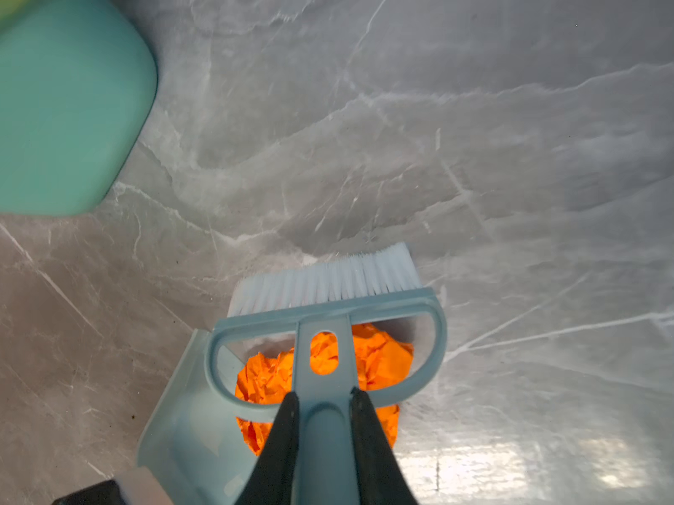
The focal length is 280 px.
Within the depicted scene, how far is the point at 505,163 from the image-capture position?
153mm

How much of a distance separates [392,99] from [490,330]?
0.136 meters

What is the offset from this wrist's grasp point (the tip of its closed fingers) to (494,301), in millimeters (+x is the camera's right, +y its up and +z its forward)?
(88, 24, 58)

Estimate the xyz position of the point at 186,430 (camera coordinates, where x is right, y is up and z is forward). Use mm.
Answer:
(-121, -133, 226)

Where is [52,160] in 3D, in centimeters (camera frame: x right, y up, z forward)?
(-22.2, 6.7, 21.0)

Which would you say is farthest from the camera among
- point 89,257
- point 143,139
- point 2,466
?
point 2,466

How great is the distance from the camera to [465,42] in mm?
161

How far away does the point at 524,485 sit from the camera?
0.486 ft

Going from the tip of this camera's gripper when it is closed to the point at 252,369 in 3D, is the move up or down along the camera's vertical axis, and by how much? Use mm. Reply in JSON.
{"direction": "down", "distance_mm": 23}

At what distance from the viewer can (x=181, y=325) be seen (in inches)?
9.07

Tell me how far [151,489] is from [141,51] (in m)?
0.294

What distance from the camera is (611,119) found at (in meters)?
0.139

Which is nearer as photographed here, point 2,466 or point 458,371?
point 458,371

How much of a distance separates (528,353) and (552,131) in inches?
4.14

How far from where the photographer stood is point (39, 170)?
20.8 cm

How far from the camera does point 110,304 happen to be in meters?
0.263

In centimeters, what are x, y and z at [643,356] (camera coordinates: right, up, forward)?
(13.6, -4.3, 13.4)

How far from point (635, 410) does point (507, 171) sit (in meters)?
0.116

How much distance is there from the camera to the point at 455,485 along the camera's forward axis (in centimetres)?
15.9

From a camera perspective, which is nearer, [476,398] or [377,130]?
[476,398]

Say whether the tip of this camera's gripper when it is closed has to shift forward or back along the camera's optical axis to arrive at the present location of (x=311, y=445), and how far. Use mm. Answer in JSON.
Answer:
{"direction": "back", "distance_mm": 25}

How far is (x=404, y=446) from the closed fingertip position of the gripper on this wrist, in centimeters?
10.2

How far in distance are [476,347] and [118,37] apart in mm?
326

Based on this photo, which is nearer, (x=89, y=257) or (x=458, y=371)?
(x=458, y=371)

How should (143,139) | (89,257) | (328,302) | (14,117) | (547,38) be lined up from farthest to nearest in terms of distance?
(89,257) → (143,139) → (14,117) → (547,38) → (328,302)

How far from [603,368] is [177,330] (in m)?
0.271

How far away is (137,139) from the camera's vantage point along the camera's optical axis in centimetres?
25.4
